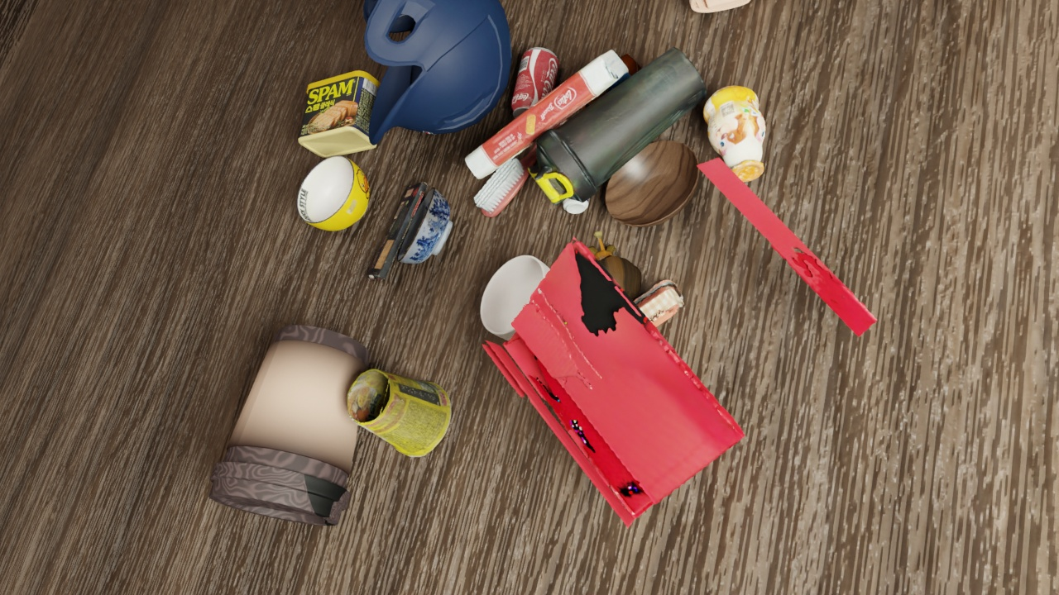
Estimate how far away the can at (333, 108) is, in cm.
124.6
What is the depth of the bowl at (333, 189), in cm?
117.8
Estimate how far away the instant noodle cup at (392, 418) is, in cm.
94.3
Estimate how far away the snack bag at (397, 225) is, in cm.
110.0
